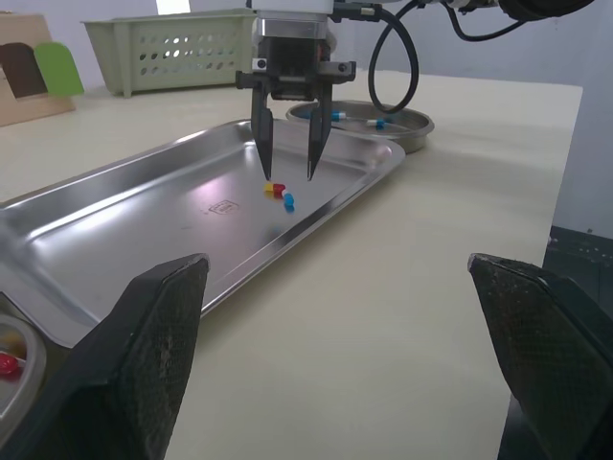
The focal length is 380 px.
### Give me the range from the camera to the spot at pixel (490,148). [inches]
15.6

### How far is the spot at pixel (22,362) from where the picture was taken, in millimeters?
173

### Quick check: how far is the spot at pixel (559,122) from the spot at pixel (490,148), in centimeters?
15.9

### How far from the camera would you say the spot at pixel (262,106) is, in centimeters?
27.6

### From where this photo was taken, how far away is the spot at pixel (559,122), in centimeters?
47.7

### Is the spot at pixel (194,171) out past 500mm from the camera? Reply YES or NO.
NO

